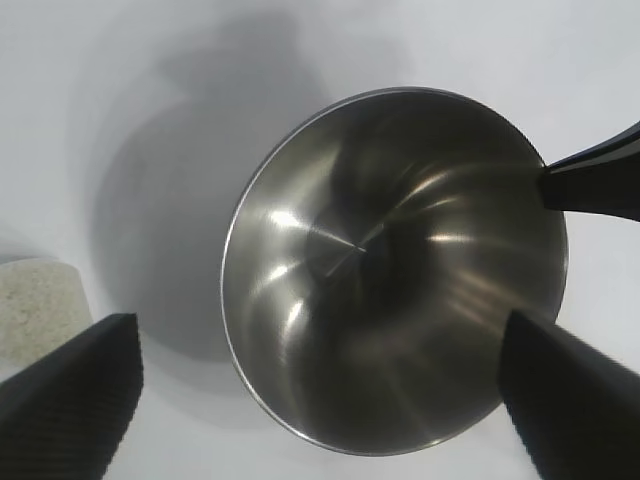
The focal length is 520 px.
(1) How far does the camera sit from the spot at (x=12, y=145) in cm? Reply in plain English.
Solution: The camera is separated from the spot at (x=12, y=145) by 29.9 cm.
(2) Please tell me the depth of the spot at (x=135, y=350) as seen from the camera. In cm, please. Reply in plain English.
Solution: From the lens, the spot at (x=135, y=350) is about 11.9 cm away.
(3) Distance from camera to the spot at (x=149, y=165): does it exceed 60 cm? Yes or no?
Solution: No
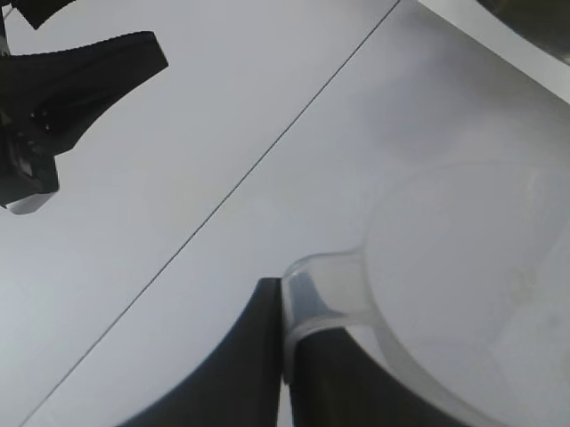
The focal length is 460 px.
(4) How far does the camera sit from the spot at (x=513, y=118) in cm? Reply in plain English.
Solution: The camera is separated from the spot at (x=513, y=118) by 45.9 cm.
(5) Please tell me the depth of the spot at (x=359, y=193) as seen from the camera. In cm, please. Reply in plain English.
Solution: From the lens, the spot at (x=359, y=193) is about 46.7 cm away.
(6) Distance from camera to the spot at (x=63, y=66): does it exceed 10 cm? Yes or no?
Solution: Yes
